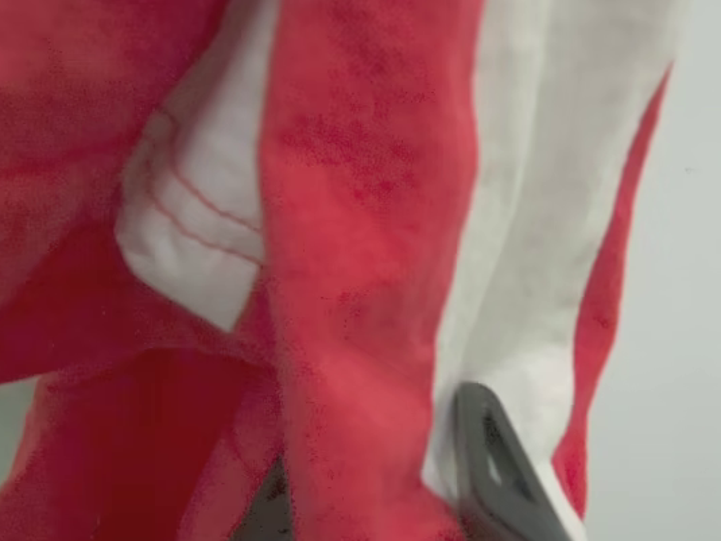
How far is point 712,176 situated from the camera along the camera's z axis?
53.4 cm

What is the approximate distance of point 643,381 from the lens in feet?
1.894

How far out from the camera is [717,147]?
1.735ft

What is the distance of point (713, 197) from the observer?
1.747 feet

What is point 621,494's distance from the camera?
1.954 feet

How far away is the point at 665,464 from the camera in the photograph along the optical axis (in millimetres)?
567

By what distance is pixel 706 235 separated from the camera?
0.537 meters

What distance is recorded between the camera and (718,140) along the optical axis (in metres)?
0.529

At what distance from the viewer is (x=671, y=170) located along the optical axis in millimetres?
553
